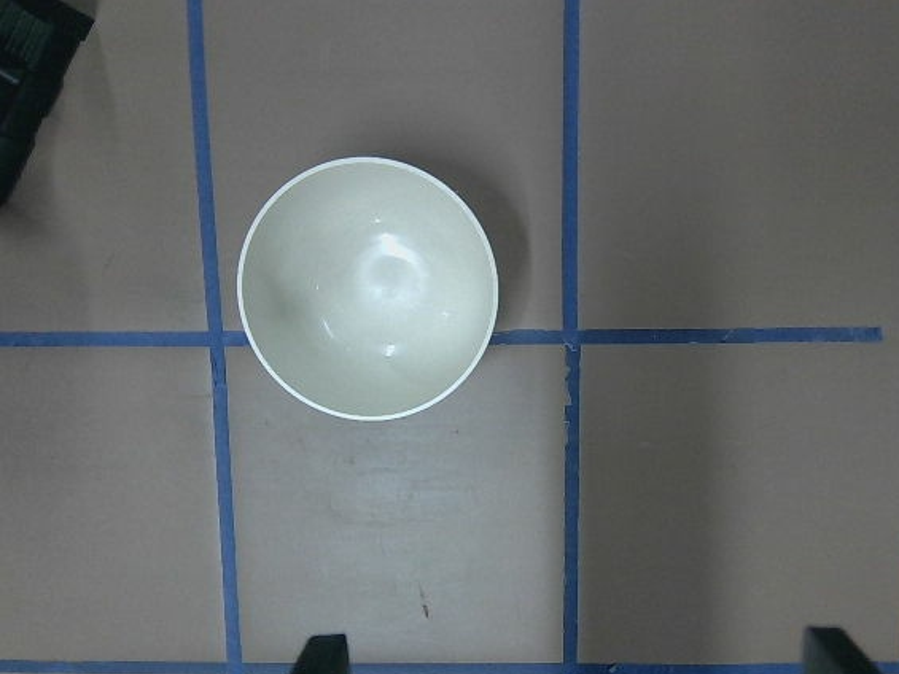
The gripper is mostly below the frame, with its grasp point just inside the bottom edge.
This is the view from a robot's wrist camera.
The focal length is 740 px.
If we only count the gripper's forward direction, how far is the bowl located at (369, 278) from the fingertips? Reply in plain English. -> To be level with the bowl located at (369, 278), the gripper must still advance 34.1 cm.
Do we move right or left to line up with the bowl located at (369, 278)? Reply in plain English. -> The side of the gripper that the bowl located at (369, 278) is on is the left.
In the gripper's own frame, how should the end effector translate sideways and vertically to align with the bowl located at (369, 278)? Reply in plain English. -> Aligning the claw with the bowl located at (369, 278) in the gripper's frame takes 11.0 cm left and 8.7 cm up.
